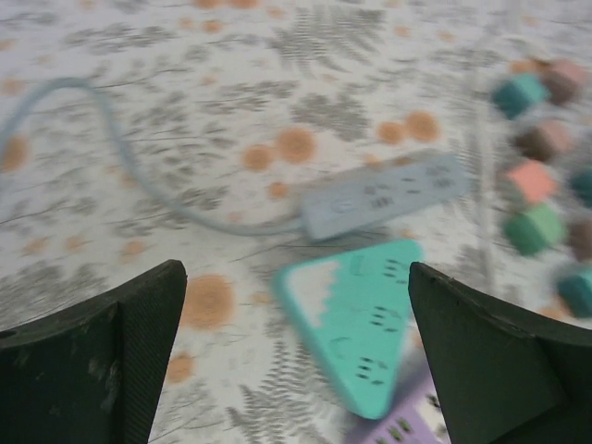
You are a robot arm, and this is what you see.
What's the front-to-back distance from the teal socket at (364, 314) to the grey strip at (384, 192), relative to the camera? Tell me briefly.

4.6 centimetres behind.

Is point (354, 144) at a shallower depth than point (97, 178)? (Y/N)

N

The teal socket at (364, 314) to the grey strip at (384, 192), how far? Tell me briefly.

It comes to 11.4 centimetres.

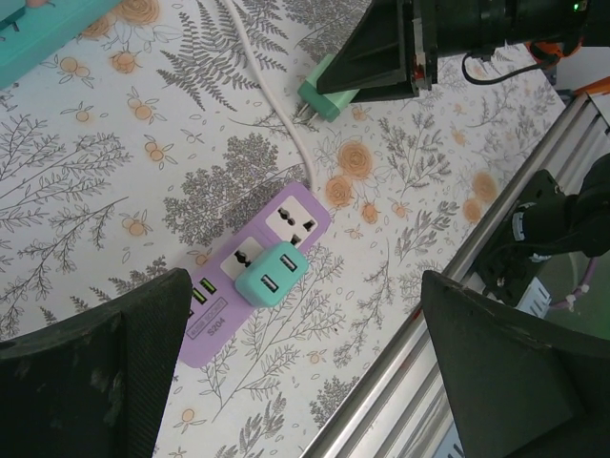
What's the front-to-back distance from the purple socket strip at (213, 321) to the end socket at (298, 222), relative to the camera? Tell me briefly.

4.3 centimetres behind.

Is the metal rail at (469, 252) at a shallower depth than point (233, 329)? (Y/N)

N

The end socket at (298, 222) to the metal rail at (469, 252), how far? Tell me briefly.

It comes to 22.3 centimetres.

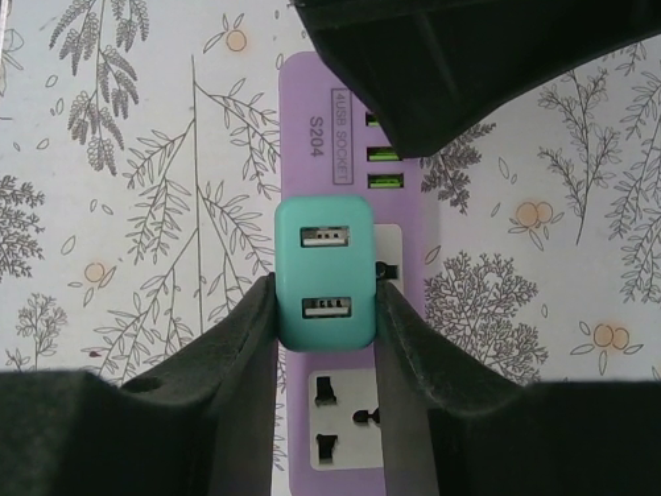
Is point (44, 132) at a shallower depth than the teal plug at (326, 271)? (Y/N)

N

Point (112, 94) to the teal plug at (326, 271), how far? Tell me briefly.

It comes to 12.8 centimetres.

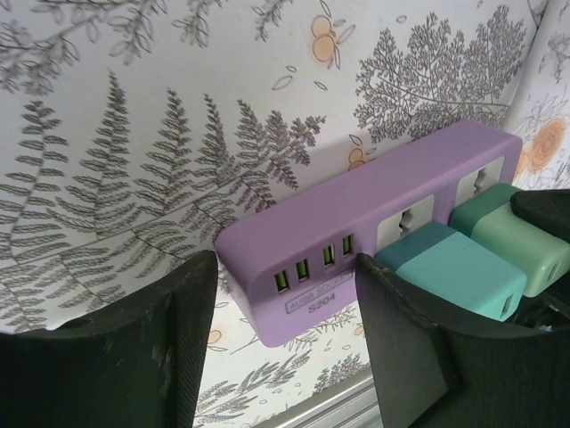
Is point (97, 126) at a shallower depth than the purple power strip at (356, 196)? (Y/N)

Y

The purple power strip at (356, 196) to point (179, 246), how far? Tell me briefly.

It comes to 7.7 centimetres.

